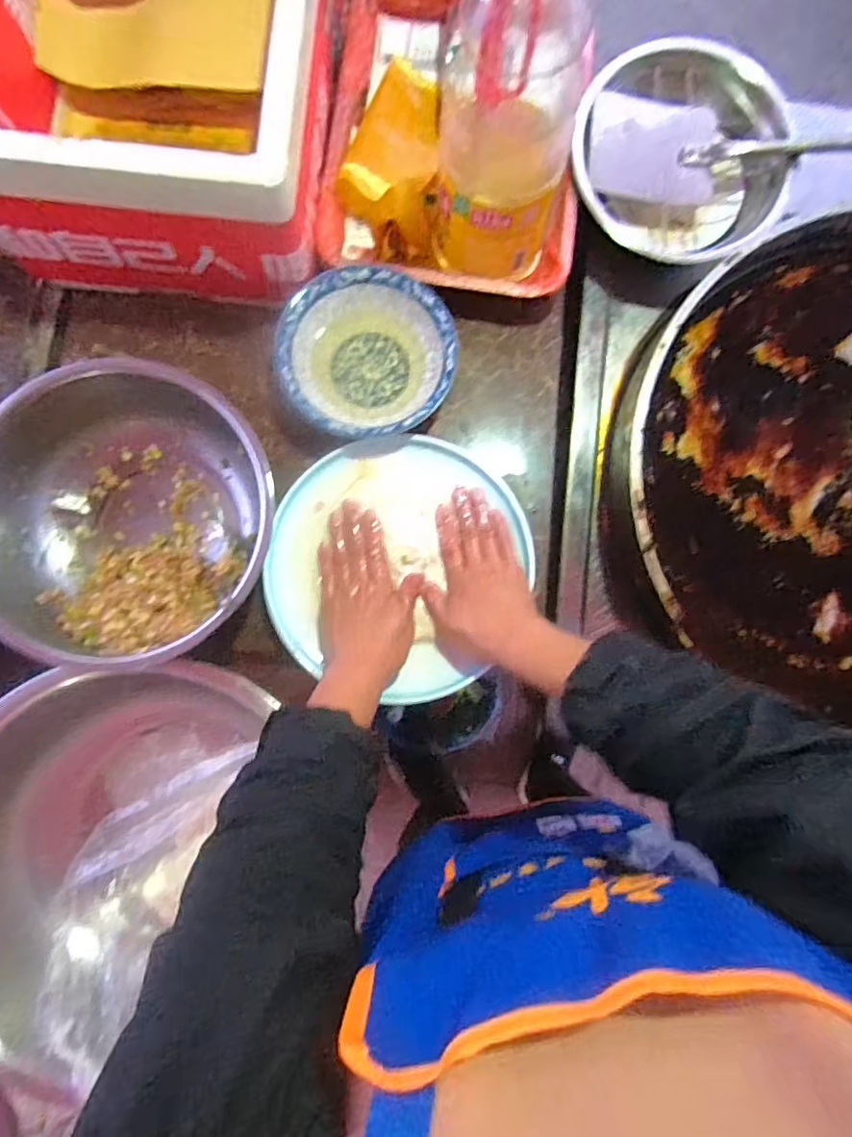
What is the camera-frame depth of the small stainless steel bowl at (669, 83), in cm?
60.5
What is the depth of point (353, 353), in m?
0.537
